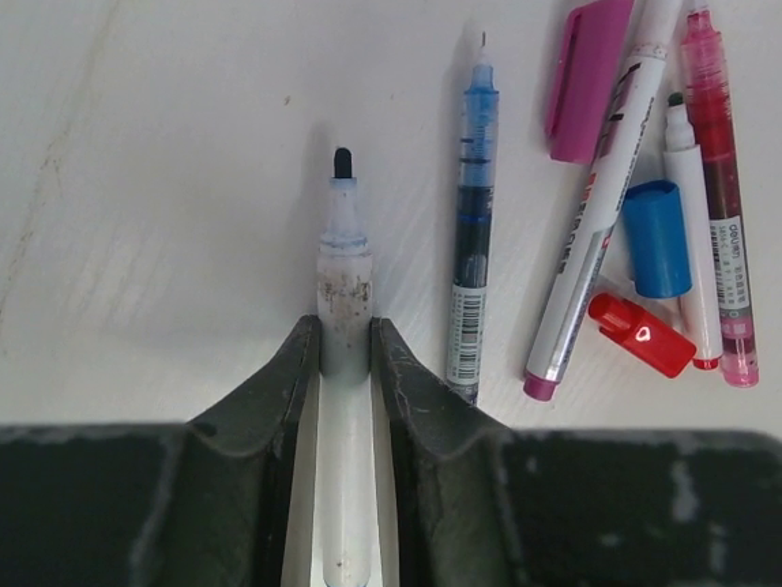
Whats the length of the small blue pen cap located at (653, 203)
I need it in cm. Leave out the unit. 3
